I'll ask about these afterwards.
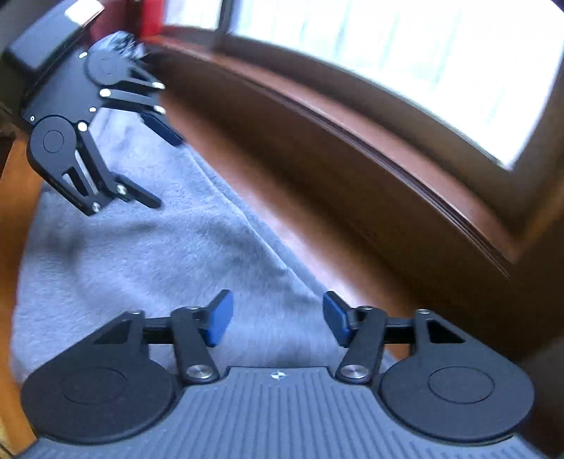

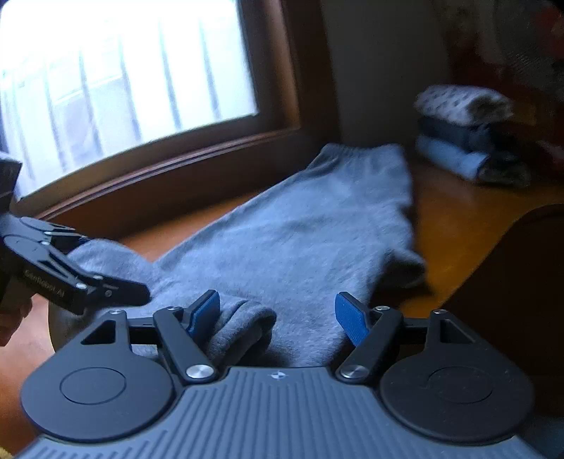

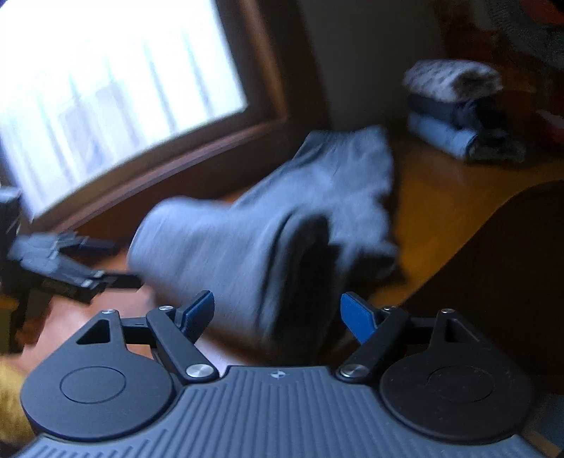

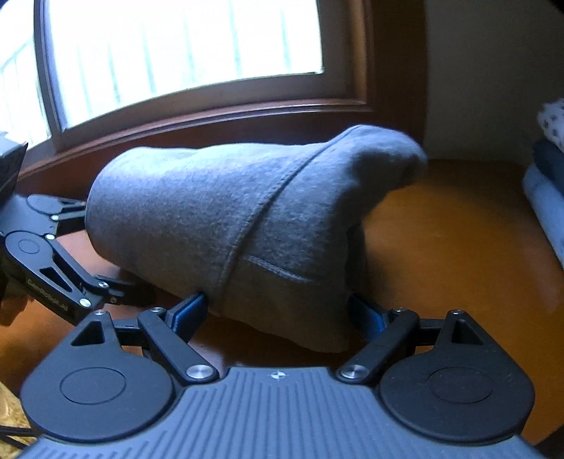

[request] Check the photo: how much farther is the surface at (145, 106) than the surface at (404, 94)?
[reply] 60 millimetres
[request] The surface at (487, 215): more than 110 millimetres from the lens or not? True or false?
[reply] true
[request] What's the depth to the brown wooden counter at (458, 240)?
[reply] 215 millimetres
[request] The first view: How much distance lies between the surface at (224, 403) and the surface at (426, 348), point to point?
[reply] 59 millimetres
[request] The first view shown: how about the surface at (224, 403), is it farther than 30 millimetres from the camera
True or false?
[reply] true
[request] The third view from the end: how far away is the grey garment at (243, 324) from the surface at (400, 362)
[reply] 74 millimetres
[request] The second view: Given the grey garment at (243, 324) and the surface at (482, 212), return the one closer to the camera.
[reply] the grey garment at (243, 324)
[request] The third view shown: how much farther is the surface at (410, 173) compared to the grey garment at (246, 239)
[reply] 187 millimetres
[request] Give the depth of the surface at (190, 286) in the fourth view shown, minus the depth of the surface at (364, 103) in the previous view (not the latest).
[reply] -444 millimetres
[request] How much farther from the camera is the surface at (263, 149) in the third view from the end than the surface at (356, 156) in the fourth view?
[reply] 315 millimetres
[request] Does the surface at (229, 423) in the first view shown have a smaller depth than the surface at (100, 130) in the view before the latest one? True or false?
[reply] true
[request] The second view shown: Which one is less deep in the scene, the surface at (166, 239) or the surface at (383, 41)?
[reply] the surface at (166, 239)
